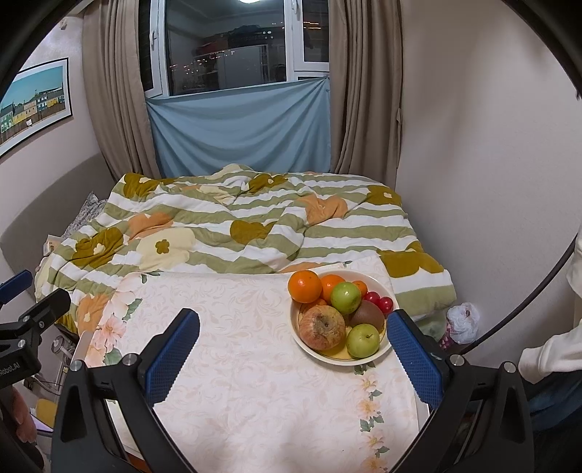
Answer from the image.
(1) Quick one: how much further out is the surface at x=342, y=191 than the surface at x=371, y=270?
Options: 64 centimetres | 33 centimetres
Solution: 64 centimetres
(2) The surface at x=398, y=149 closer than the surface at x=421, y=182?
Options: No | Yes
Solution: No
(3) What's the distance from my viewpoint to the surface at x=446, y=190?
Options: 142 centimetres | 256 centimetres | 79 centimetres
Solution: 79 centimetres
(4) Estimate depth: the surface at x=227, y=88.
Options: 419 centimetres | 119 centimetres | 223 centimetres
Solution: 119 centimetres
